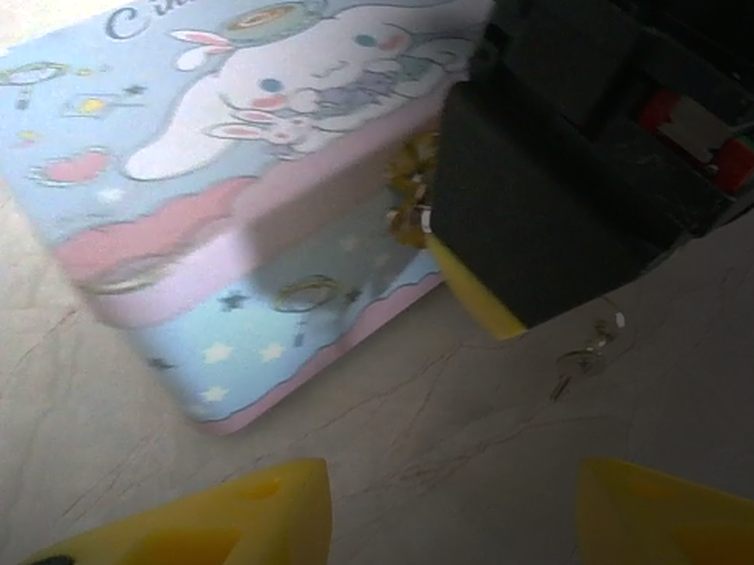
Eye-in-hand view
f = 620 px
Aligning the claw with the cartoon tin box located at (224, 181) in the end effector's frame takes 5.5 centimetres left and 2.4 centimetres up.
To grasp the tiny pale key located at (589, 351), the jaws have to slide right.
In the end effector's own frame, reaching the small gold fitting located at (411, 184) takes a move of 1.1 centimetres left, 1.4 centimetres up and 10.2 centimetres forward.
